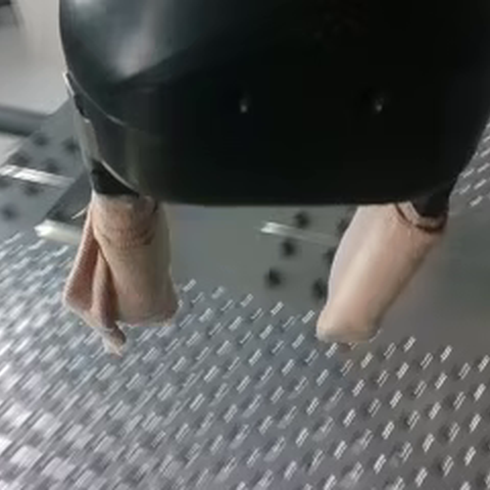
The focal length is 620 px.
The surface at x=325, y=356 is 0 millimetres above the table.
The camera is 299 millimetres above the table.
